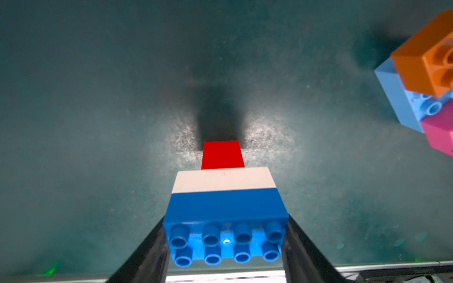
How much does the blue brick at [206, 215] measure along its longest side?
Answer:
5.9 centimetres.
